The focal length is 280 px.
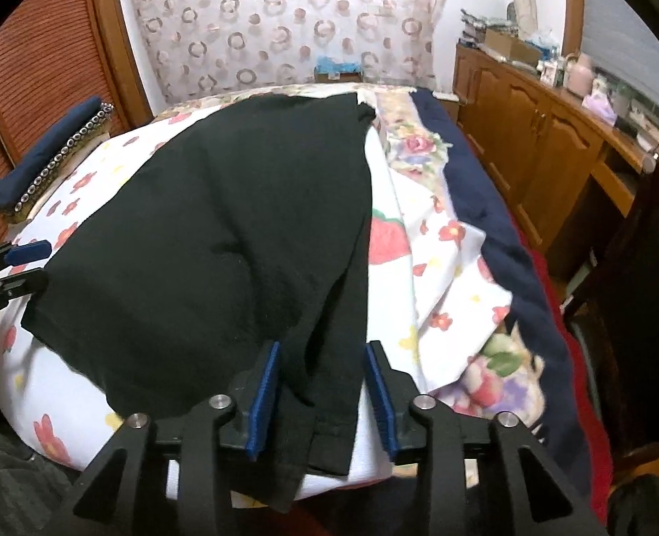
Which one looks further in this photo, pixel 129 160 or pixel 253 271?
pixel 129 160

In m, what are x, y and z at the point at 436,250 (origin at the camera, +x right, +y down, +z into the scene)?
(0.183, -0.030, 0.464)

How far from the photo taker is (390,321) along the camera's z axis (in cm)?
14.4

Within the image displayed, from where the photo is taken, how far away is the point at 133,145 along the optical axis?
0.358 m

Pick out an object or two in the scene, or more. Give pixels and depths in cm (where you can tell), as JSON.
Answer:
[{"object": "navy studded cushion", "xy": [48, 156]}, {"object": "black knit garment", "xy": [214, 248], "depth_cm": 16.3}, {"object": "brown wooden cabinet", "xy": [522, 114], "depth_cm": 96.9}]

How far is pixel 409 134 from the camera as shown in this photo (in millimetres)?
826

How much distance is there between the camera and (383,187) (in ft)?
0.713

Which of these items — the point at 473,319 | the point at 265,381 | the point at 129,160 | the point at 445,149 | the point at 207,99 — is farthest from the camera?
the point at 207,99

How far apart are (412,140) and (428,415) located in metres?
0.880

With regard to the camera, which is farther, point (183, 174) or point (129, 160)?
point (129, 160)

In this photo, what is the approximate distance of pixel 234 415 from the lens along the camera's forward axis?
7.0 centimetres

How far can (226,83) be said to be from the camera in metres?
1.758

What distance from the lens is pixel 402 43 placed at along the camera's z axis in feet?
4.825

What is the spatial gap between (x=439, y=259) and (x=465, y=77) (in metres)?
1.795

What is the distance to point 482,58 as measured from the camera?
116.0 centimetres

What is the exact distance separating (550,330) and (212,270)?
52.0cm

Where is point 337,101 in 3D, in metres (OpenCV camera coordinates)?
(0.009, -0.175, 0.264)

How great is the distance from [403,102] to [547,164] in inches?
26.44
